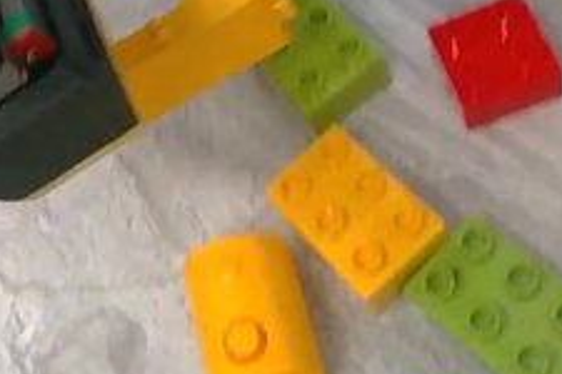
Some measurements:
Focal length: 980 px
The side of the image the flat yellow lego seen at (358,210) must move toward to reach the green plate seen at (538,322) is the right.
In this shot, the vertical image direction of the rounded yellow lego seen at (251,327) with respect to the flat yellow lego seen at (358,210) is down.
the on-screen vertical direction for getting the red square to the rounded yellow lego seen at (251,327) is down
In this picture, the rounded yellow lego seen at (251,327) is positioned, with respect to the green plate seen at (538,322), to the left.
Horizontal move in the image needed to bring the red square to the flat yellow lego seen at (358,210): left.
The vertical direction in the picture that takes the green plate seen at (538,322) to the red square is up.
